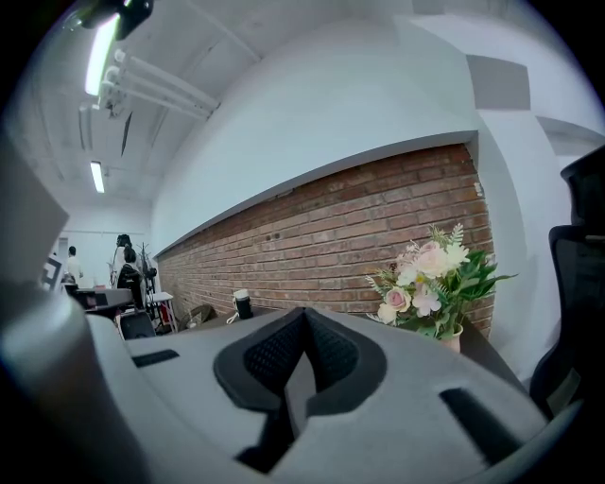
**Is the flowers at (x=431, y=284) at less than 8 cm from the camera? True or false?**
false

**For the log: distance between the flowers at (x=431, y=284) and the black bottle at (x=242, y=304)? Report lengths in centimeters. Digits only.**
82.8

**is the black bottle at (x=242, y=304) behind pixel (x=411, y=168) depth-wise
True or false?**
true

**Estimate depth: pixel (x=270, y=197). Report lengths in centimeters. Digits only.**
79.5

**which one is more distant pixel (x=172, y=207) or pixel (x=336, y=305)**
pixel (x=172, y=207)

